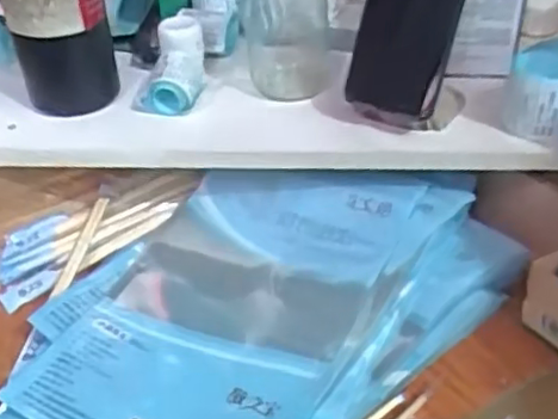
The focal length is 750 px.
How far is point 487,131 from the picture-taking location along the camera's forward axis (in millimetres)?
600

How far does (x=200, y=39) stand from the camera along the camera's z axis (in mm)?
690

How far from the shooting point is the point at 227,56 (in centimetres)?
73.4

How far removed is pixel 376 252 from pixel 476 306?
3.55 inches

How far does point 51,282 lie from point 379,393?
30.9 centimetres

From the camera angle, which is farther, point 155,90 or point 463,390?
point 155,90

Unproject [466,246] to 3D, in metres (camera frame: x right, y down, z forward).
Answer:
(0.160, 0.032, 0.639)

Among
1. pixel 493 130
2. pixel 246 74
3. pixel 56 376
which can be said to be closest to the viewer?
pixel 56 376

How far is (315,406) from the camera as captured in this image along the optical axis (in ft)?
1.693

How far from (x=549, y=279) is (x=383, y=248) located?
0.131 metres

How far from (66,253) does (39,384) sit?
0.165m

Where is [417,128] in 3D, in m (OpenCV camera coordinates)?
(0.114, -0.066, 0.623)

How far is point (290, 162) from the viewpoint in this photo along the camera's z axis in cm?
61.7

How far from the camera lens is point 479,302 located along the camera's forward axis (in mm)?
594

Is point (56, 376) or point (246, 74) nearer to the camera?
point (56, 376)

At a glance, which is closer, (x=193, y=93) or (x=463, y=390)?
(x=463, y=390)

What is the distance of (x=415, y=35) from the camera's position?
644 millimetres

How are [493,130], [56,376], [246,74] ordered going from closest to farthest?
[56,376] < [493,130] < [246,74]

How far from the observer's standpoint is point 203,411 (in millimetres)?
512

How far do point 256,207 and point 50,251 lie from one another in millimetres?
190

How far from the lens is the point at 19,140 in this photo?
0.652 m

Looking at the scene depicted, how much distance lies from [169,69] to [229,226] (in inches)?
5.60

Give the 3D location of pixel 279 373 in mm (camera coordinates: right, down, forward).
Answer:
(0, 119, 538)
